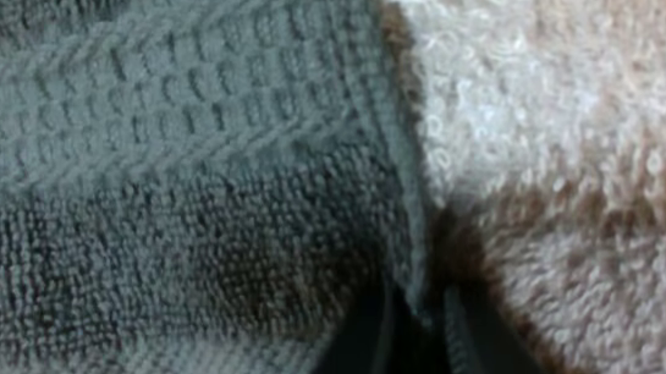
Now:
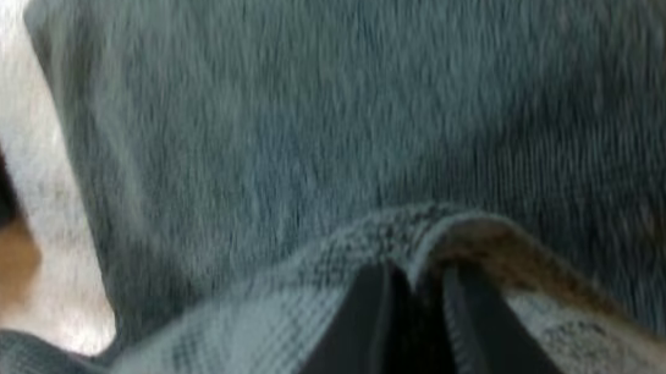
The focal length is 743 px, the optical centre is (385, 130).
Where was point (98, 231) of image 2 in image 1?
out of view
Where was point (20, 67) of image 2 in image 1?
out of view
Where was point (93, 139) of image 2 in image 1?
out of view
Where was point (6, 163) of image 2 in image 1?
out of view
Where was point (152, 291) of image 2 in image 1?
out of view
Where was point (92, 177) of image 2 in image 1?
out of view
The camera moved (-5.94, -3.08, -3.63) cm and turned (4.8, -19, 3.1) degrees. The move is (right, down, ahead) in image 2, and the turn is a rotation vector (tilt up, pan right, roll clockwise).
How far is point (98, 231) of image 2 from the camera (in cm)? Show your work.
In image 1: out of view, so can't triangulate
Depth ~ 25.7 cm
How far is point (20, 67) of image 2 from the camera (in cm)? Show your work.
In image 1: out of view, so can't triangulate
Depth ~ 35.2 cm
